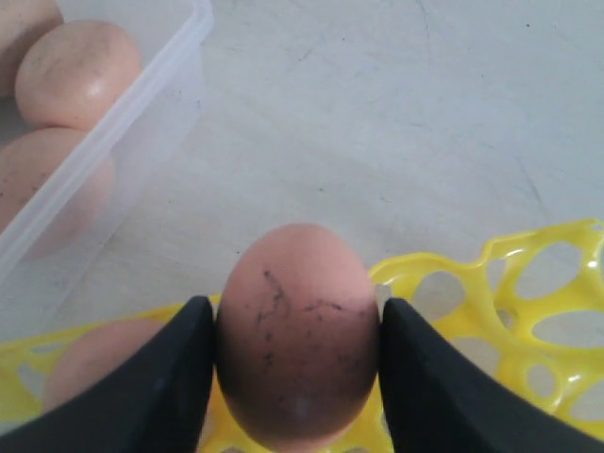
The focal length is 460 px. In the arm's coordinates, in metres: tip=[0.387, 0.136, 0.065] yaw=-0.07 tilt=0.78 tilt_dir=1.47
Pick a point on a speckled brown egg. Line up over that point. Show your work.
Speckled brown egg: at (297, 341)
Where the gripper would land: (297, 329)
Error right in the picture ≈ -0.002 m
Error up in the picture ≈ -0.005 m
Picture right, in the arm's axes = (cos(yaw), sin(yaw)) = (cos(-0.07), sin(-0.07)) = (0.998, -0.070)
Picture up, in the arm's axes = (-sin(yaw), cos(yaw)) = (0.070, 0.998)
Move = error right × picture right + error up × picture up = -0.002 × (0.998, -0.070) + (-0.005) × (0.070, 0.998) = (-0.002, -0.005) m
New position = tip + move = (0.387, 0.136) + (-0.002, -0.005) = (0.385, 0.131) m
Distance to move = √((-0.002)² + (-0.005)²) = 0.005 m
Already lined up (within 0.02 m)? 0.005 < 0.02, so yes
